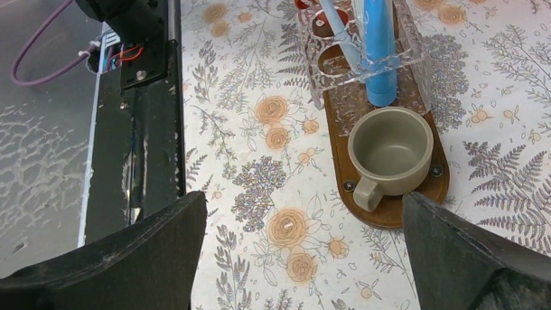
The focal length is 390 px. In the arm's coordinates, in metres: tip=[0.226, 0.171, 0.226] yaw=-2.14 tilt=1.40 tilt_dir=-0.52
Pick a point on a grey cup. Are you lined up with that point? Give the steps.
Grey cup: pixel (390, 144)
Going straight down, the gripper lands at: (372, 298)
Error right in the image ≈ 0.032 m
Error up in the image ≈ 0.121 m
Image right, in the arm's axes = (cos(yaw), sin(yaw)) = (cos(-2.14), sin(-2.14)) = (-0.539, -0.842)
Image up, in the arm's axes = (-sin(yaw), cos(yaw)) = (0.842, -0.539)
Move = error right · image right + error up · image up = 0.032 · (-0.539, -0.842) + 0.121 · (0.842, -0.539) = (0.085, -0.092) m
Target = tip + move = (0.226, 0.171) + (0.085, -0.092) = (0.311, 0.079) m
Distance to move = √(0.085² + (-0.092)²) = 0.125 m
Lined up (within 0.02 m)? 0.125 ≥ 0.02, so no
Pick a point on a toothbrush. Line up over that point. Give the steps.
Toothbrush: pixel (331, 15)
Going straight down, the gripper lands at: (372, 298)
Error right in the image ≈ -0.002 m
Error up in the image ≈ 0.207 m
Image right, in the arm's axes = (cos(yaw), sin(yaw)) = (cos(-2.14), sin(-2.14)) = (-0.539, -0.842)
Image up, in the arm's axes = (-sin(yaw), cos(yaw)) = (0.842, -0.539)
Move = error right · image right + error up · image up = -0.002 · (-0.539, -0.842) + 0.207 · (0.842, -0.539) = (0.175, -0.110) m
Target = tip + move = (0.226, 0.171) + (0.175, -0.110) = (0.401, 0.061) m
Distance to move = √(0.175² + (-0.110)²) = 0.207 m
Lined up before the move (within 0.02 m)? 0.207 ≥ 0.02, so no
